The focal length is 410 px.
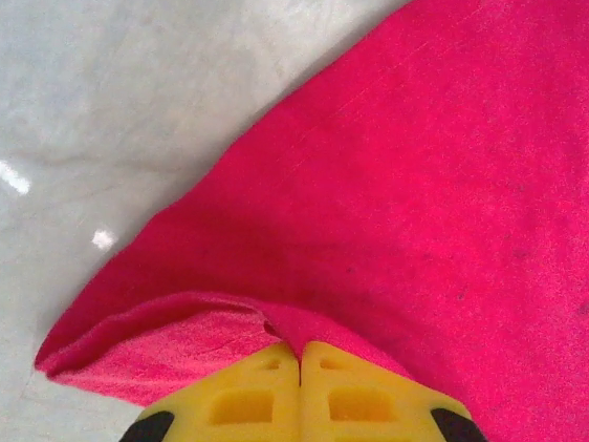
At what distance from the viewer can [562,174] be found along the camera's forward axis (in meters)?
0.17

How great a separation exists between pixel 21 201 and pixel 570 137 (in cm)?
19.6

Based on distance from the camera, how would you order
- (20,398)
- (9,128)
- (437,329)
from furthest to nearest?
(437,329) → (20,398) → (9,128)

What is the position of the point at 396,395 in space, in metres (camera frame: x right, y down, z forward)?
(0.017, 0.029, 0.068)

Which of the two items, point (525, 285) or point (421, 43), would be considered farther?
point (525, 285)

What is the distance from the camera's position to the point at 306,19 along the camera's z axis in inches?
4.65

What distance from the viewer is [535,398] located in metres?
0.23

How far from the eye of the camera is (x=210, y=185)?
0.14m

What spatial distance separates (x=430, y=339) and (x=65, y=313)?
15.3 cm

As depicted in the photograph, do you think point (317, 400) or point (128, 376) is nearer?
point (317, 400)

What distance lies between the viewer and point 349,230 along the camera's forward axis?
15.5cm

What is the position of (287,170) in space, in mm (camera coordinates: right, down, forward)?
(-2, -17, 139)

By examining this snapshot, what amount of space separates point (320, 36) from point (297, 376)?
0.10m

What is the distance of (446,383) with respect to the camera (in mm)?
209

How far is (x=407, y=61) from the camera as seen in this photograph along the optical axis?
0.13 m

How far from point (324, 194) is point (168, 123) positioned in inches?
2.26

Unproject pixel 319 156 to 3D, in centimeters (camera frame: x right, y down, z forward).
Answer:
(0.8, -2.2, 13.9)

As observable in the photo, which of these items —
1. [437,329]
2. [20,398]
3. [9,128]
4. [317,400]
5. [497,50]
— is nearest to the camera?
[317,400]

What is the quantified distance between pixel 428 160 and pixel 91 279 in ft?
0.41

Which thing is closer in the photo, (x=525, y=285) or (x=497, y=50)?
(x=497, y=50)

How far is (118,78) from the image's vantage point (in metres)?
0.11

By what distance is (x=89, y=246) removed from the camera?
5.32 inches

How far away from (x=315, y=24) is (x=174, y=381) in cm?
13.6
